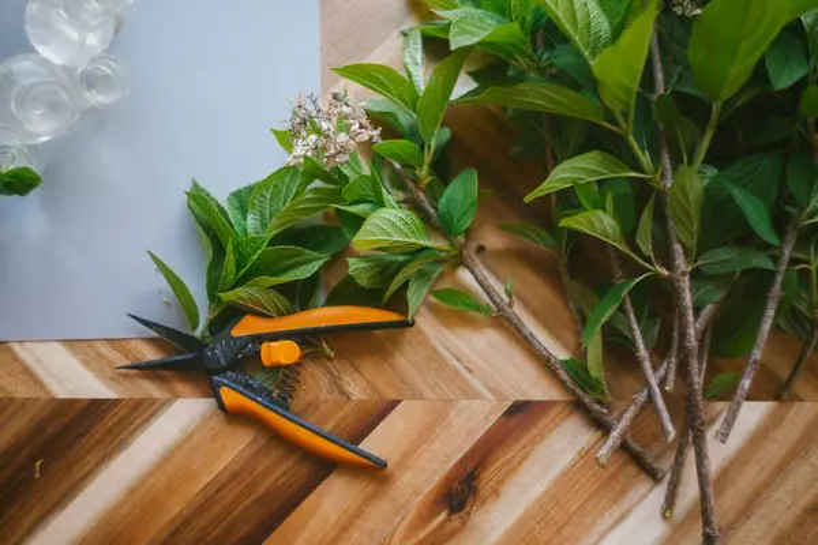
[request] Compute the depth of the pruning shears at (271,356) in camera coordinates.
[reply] Somewhere near 25.4 in.
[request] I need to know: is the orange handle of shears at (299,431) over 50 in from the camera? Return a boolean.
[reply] false
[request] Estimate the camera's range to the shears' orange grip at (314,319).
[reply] 25.7 in, roughly.
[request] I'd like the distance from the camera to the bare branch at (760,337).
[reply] Estimated at 24.7 in.
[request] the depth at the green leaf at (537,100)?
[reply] Looks like 23.8 in.
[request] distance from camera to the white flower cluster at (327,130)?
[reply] Approximately 24.0 in.
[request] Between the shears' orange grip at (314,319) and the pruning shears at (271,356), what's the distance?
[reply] ~1.2 in
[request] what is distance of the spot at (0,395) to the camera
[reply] Somewhere near 26.8 in.
